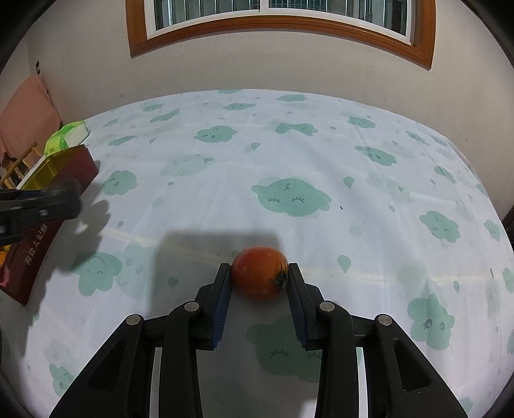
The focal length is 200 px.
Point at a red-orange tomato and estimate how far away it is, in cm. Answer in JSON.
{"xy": [259, 269], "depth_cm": 10.3}
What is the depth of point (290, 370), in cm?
8.7
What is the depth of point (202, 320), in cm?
7.2
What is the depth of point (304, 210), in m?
0.163
